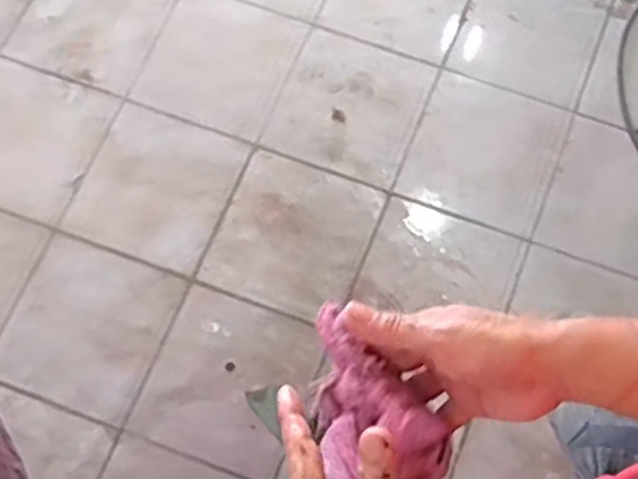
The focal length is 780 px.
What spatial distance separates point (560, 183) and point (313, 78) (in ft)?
1.799

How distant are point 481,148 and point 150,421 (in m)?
0.801

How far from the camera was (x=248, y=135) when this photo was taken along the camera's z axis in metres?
1.614

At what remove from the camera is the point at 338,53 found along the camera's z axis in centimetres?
161.4

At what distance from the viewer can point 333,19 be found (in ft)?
5.351

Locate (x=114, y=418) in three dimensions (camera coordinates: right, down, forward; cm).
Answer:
(-34.7, 31.5, 150.8)

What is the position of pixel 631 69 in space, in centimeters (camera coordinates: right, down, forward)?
(65.2, -35.7, 151.1)

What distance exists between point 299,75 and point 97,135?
419 millimetres

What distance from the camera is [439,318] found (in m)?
0.475

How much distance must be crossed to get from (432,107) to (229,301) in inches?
21.69

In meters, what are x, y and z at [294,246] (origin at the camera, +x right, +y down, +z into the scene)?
(-0.035, 0.011, 1.552)

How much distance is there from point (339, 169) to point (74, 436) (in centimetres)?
67.6

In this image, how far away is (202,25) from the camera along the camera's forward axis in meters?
1.678

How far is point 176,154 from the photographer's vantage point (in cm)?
163.2

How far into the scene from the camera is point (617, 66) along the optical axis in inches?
59.50

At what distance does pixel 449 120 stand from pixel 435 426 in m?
1.125

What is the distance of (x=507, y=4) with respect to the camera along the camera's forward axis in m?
1.604

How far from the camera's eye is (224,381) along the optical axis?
4.917 ft
